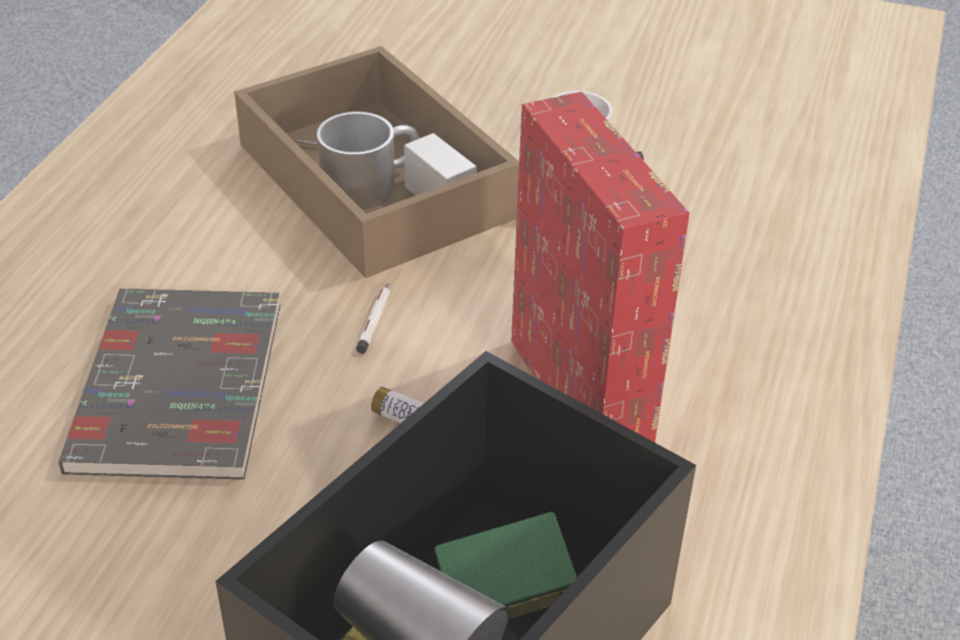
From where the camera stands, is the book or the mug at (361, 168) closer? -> book
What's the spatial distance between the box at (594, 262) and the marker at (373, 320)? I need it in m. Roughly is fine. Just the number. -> 0.3
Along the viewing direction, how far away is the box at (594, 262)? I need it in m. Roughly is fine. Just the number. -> 1.1
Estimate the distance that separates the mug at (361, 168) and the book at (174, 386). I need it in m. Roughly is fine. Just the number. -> 0.3
